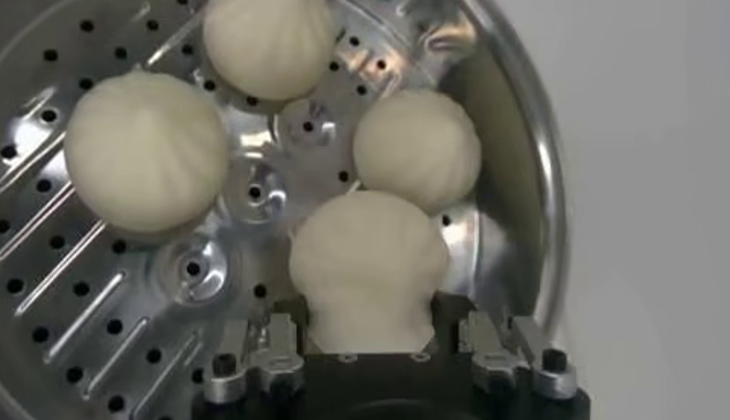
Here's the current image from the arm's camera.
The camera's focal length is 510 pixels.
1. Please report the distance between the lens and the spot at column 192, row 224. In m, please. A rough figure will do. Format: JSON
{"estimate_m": 0.24}
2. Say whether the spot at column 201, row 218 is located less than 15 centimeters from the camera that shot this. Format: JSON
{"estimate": false}
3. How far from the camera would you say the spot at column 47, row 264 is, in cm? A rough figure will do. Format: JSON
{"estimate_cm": 22}
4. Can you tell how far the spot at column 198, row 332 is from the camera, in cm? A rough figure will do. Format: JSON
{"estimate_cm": 23}
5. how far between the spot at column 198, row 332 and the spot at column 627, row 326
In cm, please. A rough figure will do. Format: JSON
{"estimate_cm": 28}
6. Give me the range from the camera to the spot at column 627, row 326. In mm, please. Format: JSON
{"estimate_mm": 346}
